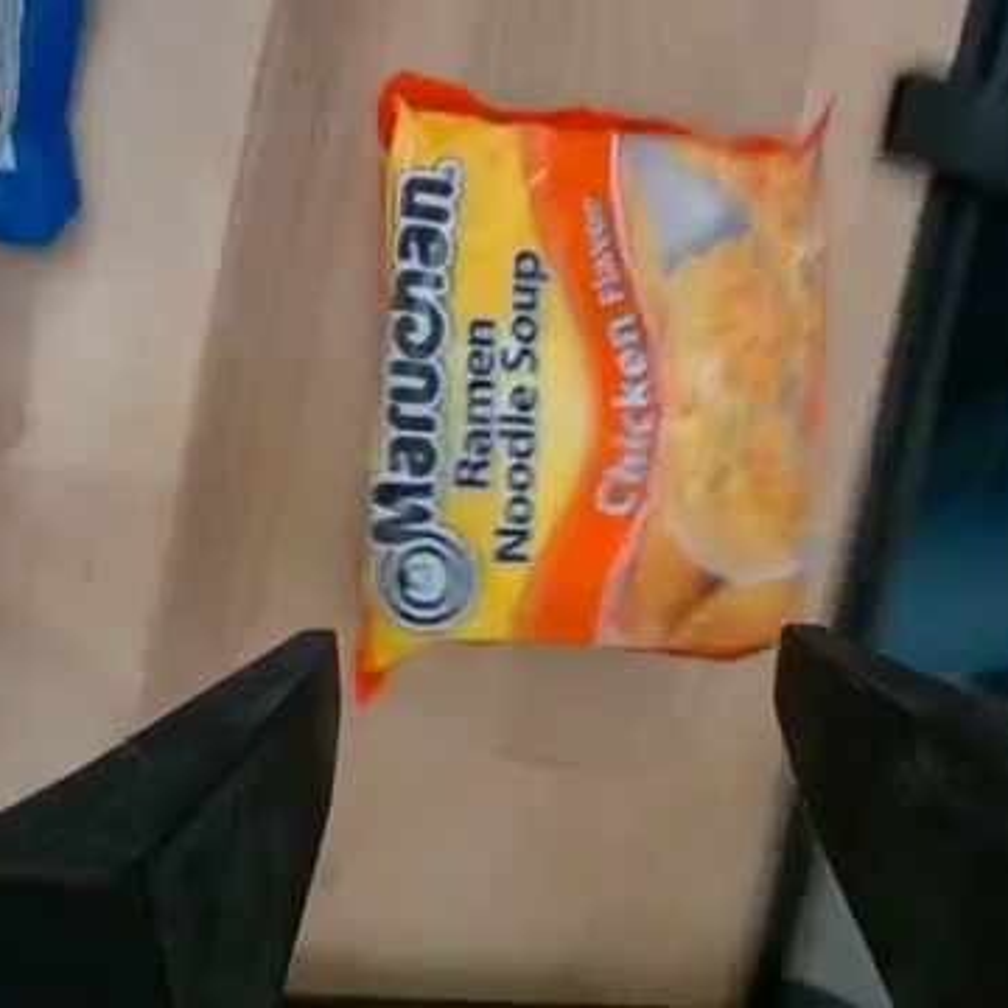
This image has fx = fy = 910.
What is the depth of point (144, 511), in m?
0.213
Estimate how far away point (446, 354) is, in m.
0.194
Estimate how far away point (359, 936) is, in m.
0.242
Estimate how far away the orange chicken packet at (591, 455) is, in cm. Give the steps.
Actual span ≈ 12.3 cm
Opposite edges: (584, 645), (605, 111)
Span in the image = √((605 - 584)² + (645 - 111)²) = 534 px
Depth = focal length · actual span / span in the image = 910 · 12.3 / 534 = 21.0 cm
